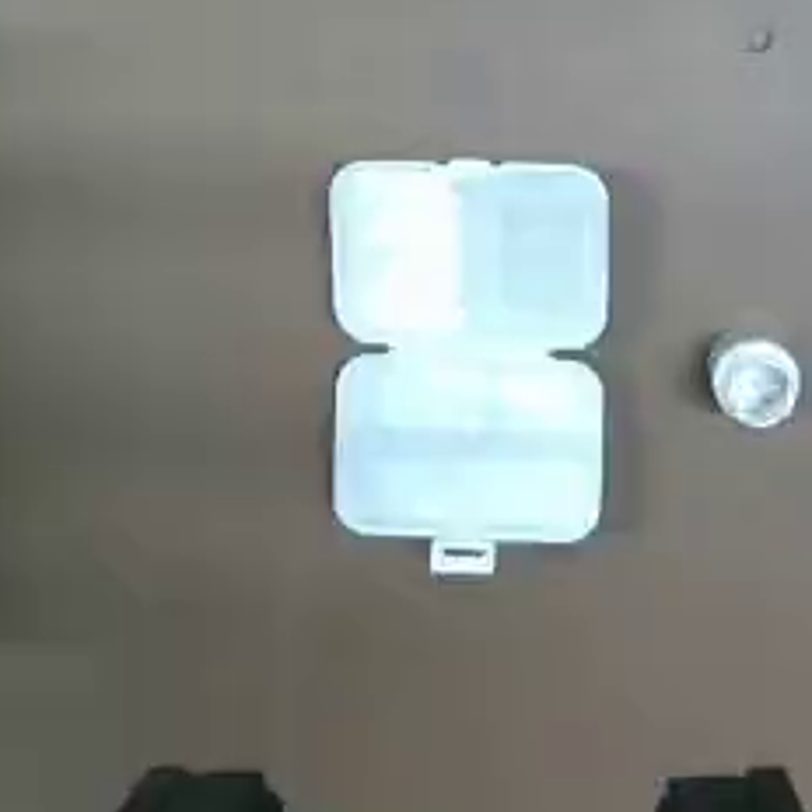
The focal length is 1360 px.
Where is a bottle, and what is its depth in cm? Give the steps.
Pixel: (750, 379)
Endpoints: (705, 383), (803, 383)
Size in pixels = 803 - 705 = 98 px
Actual size ≈ 3.8 cm
Distance = focal length * actual size / size in pixels = 1360 * 3.8 / 98 = 52.7 cm
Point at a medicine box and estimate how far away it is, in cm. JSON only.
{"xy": [470, 351], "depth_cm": 55.2}
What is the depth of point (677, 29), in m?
0.53
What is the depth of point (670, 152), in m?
0.54
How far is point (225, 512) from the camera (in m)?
0.59
